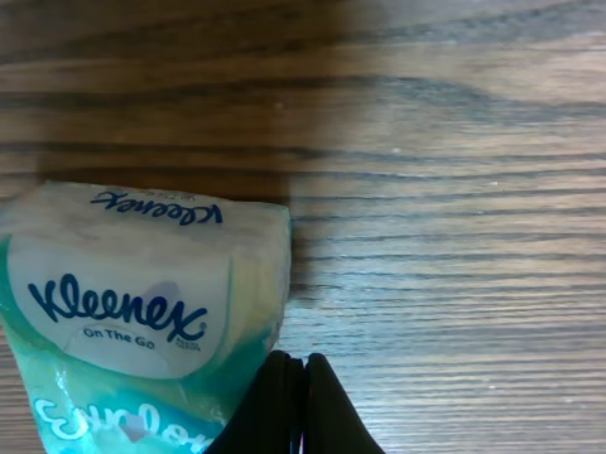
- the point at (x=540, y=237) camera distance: 9.7cm
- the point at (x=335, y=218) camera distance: 9.4cm
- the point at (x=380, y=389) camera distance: 12.5cm
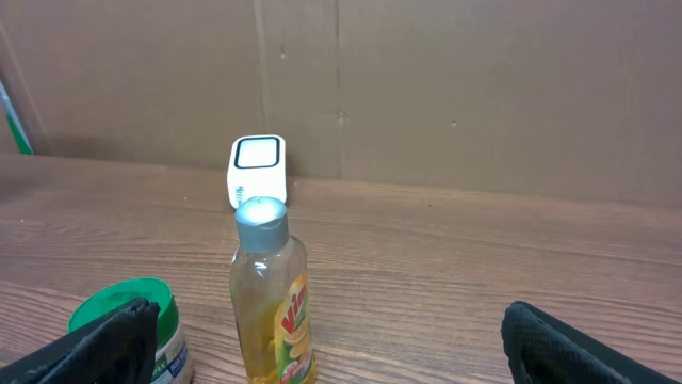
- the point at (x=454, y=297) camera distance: 36.6cm
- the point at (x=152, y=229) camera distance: 50.6cm
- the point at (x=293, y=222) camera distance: 51.8cm
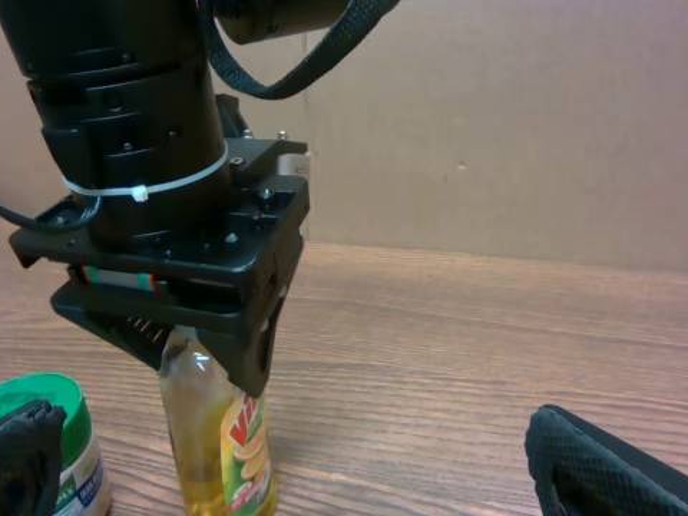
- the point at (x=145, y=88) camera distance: 12.9cm
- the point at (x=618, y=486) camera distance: 7.3cm
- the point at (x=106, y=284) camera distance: 16.4cm
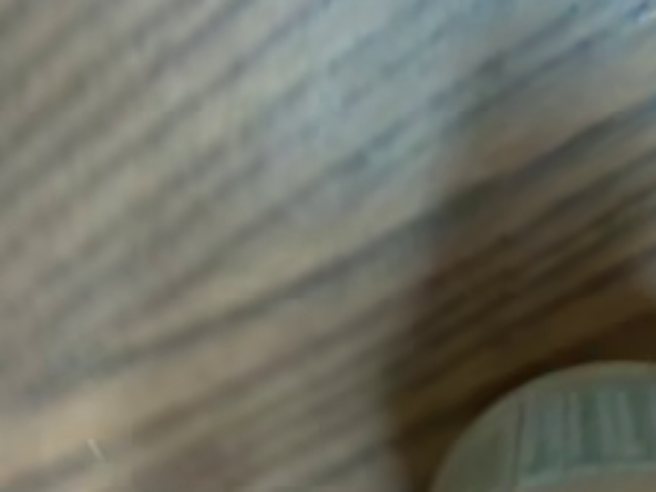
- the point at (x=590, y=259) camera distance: 15.1cm
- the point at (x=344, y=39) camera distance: 15.5cm
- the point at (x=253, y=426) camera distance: 17.0cm
